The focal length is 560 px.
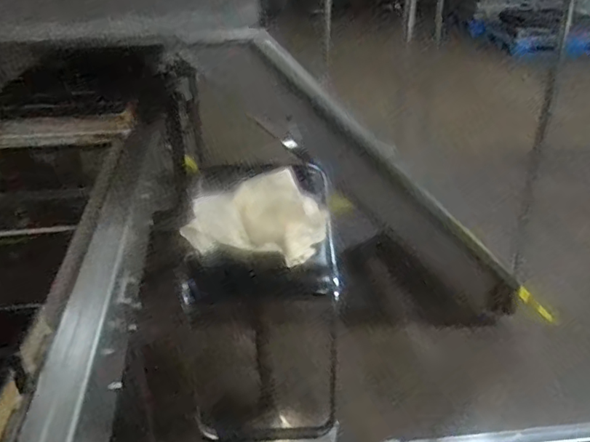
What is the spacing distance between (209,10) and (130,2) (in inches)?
7.49

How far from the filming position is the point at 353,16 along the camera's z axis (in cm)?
135.0

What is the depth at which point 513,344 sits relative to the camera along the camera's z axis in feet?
6.036

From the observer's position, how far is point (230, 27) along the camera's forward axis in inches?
55.16

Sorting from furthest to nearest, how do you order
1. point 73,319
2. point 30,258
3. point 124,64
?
point 124,64, point 30,258, point 73,319

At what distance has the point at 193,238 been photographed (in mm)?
1342

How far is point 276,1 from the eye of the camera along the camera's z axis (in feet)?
4.489

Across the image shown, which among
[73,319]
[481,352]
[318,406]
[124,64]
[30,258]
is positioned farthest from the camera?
[481,352]

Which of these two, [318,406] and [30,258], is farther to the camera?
[318,406]

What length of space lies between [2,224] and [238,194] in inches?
22.90

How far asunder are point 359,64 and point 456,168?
47.6 cm

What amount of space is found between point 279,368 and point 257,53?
87.0 centimetres

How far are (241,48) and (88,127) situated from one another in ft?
1.425

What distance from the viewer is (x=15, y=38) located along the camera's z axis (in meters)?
1.336

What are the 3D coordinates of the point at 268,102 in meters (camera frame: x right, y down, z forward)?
(-0.071, -0.313, 1.479)

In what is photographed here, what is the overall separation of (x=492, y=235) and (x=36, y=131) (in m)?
1.329

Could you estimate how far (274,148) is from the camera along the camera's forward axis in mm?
1505

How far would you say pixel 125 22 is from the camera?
54.63 inches

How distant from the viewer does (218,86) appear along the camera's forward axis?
58.27 inches

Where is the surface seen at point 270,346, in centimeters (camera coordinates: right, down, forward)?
(-7.1, 36.1, 161.3)

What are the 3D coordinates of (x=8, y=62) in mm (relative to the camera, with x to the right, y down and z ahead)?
(-691, -383, 1353)

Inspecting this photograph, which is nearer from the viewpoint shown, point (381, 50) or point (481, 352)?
point (381, 50)
